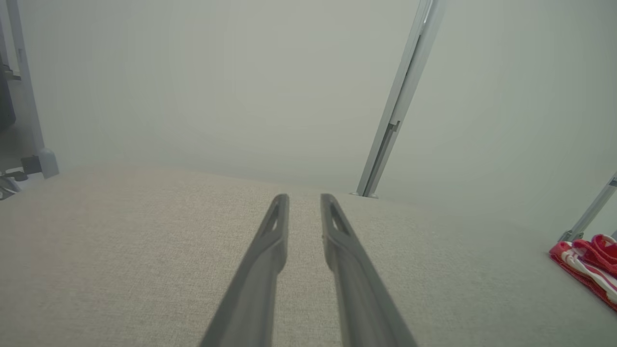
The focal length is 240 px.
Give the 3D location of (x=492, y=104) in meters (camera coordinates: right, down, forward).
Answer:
(0.578, -0.254, 0.725)

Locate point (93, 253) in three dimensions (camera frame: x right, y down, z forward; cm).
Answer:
(-22.0, 7.0, 23.3)

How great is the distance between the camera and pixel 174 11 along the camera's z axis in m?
0.541

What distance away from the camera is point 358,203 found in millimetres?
469

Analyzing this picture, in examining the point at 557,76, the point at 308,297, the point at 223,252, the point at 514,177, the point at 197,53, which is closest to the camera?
the point at 308,297

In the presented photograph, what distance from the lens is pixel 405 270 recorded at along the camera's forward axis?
0.305 meters

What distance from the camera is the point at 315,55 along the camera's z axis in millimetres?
625

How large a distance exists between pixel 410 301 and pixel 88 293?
0.315 metres

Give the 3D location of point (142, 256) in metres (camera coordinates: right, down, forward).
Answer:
(-0.173, 0.074, 0.242)

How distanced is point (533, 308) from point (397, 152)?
0.563 m

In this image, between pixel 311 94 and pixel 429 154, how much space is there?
44.6 centimetres

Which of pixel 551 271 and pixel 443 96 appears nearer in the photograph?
pixel 551 271

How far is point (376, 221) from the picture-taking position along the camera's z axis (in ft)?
1.332

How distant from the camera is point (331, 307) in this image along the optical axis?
237mm

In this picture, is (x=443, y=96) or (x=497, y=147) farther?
(x=497, y=147)

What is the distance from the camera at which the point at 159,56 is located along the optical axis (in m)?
0.577

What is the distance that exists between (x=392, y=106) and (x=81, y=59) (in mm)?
835

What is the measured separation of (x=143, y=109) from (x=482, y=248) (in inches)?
33.11

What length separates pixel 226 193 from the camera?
39.0 centimetres

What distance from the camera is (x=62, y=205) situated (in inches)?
11.51

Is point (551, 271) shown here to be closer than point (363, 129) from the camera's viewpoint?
Yes

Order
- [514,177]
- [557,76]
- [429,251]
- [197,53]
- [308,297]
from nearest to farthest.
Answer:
[308,297], [429,251], [197,53], [557,76], [514,177]

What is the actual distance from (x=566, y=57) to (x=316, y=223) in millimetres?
945
